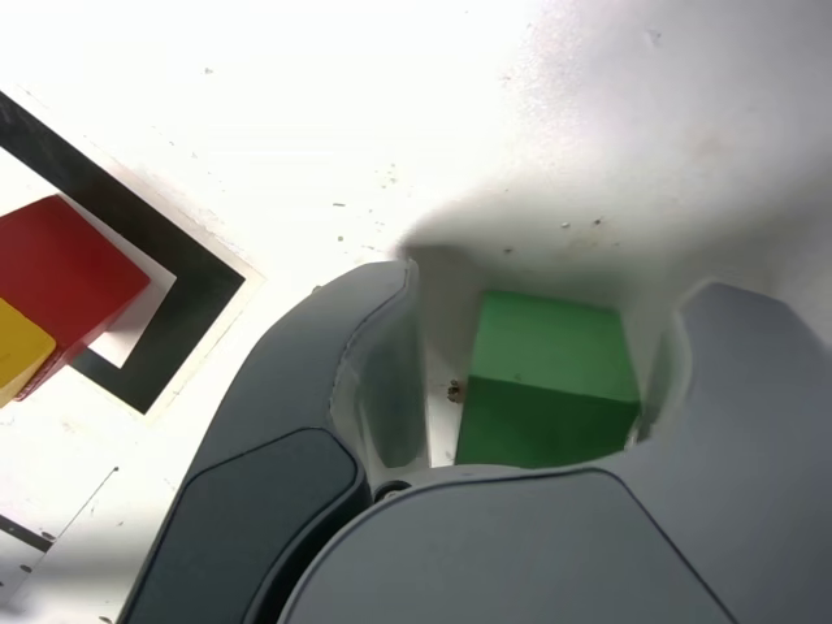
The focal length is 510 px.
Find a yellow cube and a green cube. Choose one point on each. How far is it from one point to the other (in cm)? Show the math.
Yellow cube: pixel (27, 345), depth ~ 13.4 cm
Green cube: pixel (553, 390), depth ~ 11.4 cm
Offset across the image ~ 13.4 cm
Depth offset = 13.4 - 11.4 = 2.0 cm
Straight-line distance = sqrt(offset across the image**2 + depth offset**2) = sqrt(13.4**2 + 2.0**2) = 13.5 cm
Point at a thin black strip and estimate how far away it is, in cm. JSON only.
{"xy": [39, 545], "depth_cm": 31.4}
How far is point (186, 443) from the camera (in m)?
0.22
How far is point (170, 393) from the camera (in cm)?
20.6
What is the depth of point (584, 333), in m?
0.13
